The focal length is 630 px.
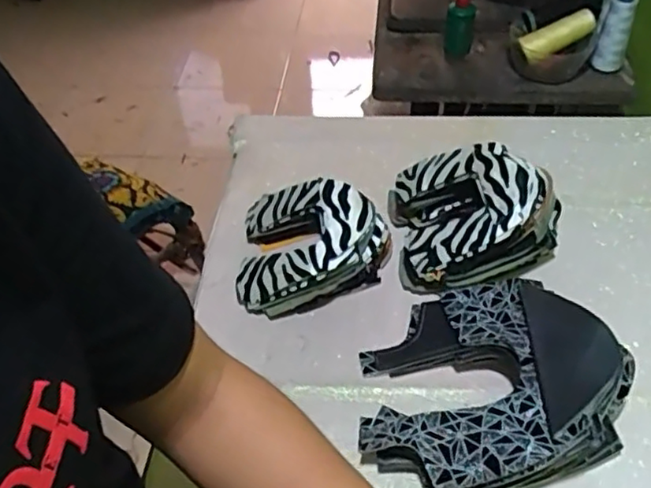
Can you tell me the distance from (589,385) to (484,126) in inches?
17.87

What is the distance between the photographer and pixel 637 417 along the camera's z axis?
0.560 m

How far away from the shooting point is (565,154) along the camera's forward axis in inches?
31.92

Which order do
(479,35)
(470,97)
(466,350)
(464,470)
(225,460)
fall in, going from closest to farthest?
(225,460)
(464,470)
(466,350)
(470,97)
(479,35)

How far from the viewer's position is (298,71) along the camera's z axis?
267.4 centimetres

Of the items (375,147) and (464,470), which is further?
(375,147)

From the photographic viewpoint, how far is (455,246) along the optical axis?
25.24 inches

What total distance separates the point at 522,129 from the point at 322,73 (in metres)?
1.868

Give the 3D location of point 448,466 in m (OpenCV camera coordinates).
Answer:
(0.097, 0.176, 0.494)

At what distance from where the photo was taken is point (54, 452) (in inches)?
8.65

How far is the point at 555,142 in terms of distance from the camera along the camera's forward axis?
2.685 ft

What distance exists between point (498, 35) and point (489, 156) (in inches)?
16.16

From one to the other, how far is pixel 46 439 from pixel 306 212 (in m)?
0.502

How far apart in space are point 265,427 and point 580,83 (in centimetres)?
79.0

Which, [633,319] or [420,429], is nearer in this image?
[420,429]

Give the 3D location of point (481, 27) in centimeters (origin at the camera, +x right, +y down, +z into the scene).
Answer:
(26.1, -36.4, 104.8)

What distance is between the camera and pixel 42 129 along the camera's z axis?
25.6 centimetres

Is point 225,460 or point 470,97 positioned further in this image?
point 470,97

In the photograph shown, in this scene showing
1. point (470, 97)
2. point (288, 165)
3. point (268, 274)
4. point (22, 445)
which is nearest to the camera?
point (22, 445)

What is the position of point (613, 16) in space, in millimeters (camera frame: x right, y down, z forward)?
(404, -319, 877)

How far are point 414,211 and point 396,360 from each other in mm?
196

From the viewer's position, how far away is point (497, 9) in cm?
106.6

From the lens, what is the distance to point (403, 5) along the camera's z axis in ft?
3.411
